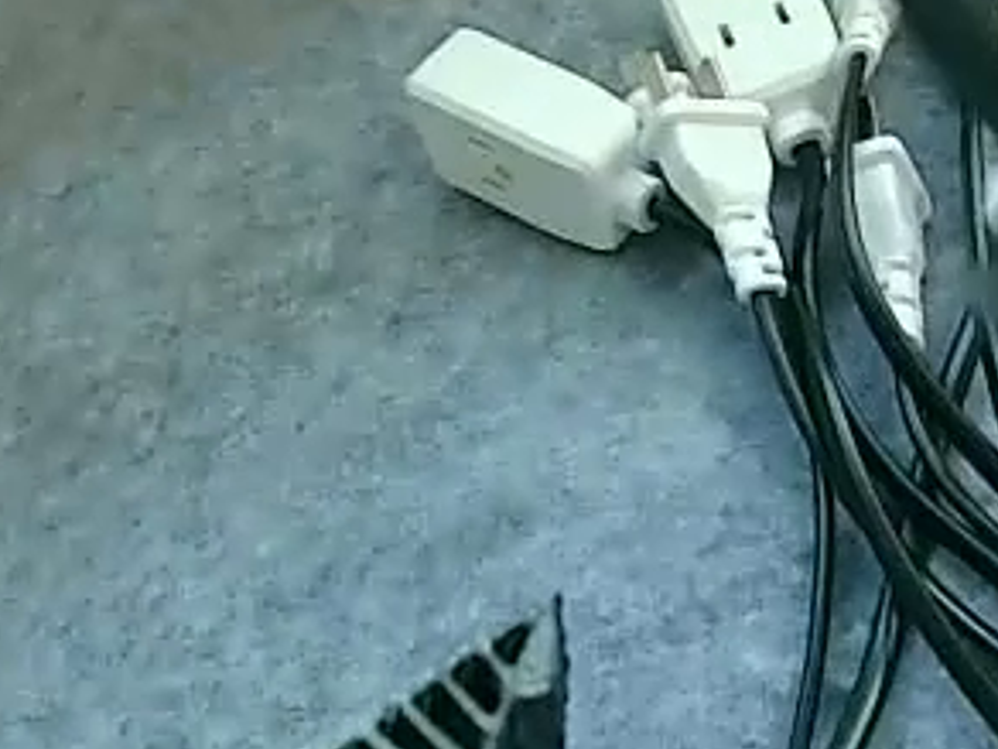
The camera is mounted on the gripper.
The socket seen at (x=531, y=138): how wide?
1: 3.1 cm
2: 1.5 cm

1

